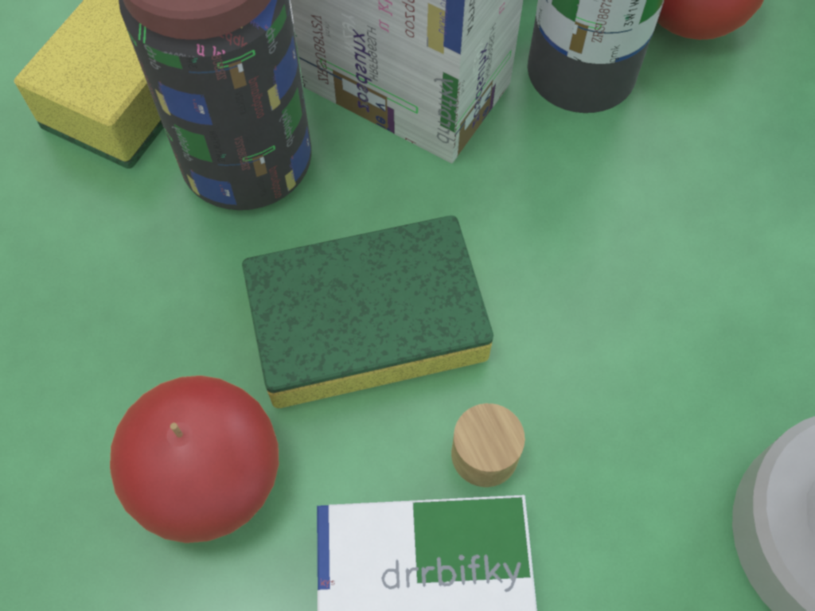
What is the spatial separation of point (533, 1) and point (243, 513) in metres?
0.334

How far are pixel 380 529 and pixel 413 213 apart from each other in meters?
0.168

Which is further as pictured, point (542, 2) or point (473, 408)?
point (542, 2)

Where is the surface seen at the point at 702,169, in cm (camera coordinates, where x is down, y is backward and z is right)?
(-7.0, -49.0, 15.3)

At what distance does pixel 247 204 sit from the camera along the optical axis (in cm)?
46.7

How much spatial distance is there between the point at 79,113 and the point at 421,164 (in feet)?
0.560

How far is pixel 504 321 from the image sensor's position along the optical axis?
0.453 m

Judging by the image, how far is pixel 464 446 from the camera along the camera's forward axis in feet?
1.311

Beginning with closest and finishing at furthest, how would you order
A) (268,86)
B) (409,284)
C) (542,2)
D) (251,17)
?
(251,17), (268,86), (409,284), (542,2)

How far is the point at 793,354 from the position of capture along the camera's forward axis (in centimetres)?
44.5

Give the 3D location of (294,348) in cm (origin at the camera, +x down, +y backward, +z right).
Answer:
(1.9, -41.7, -5.0)

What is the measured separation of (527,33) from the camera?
0.530m

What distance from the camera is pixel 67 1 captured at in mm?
539

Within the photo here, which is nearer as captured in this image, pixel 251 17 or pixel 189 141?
pixel 251 17

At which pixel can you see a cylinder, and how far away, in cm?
(487, 445), 40.0 cm

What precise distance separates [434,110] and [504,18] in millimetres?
54

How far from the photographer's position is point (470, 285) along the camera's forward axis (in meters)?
0.431

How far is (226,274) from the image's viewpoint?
0.463 metres
